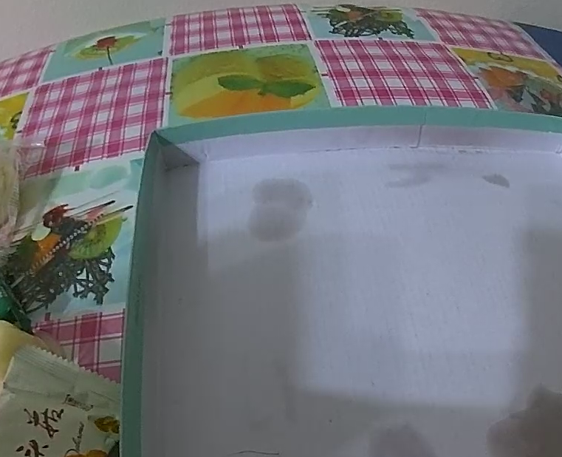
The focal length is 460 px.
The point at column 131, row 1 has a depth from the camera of 40.7 centimeters.
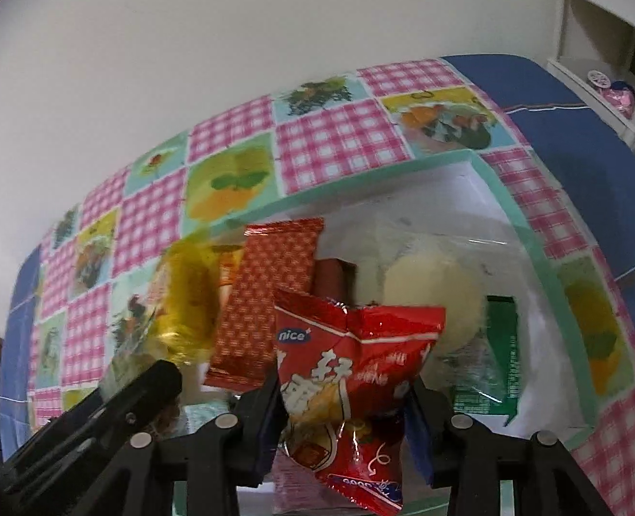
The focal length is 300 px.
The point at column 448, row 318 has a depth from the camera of 12.9 centimeters.
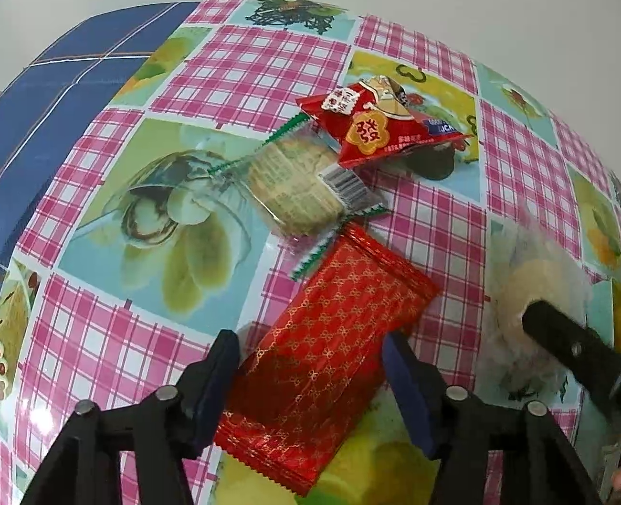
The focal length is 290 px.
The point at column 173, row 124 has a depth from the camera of 16.5 centimeters.
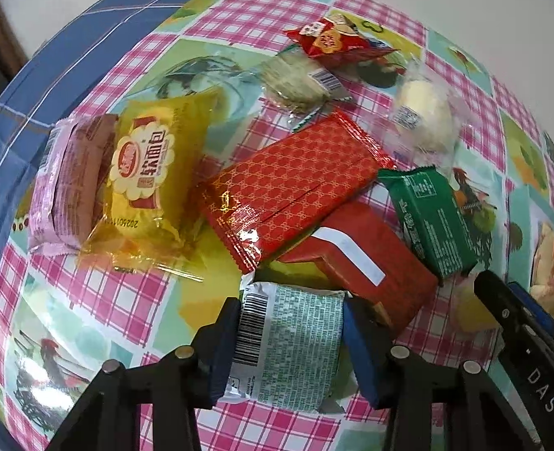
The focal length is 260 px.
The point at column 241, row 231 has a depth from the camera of 13.5 centimeters.
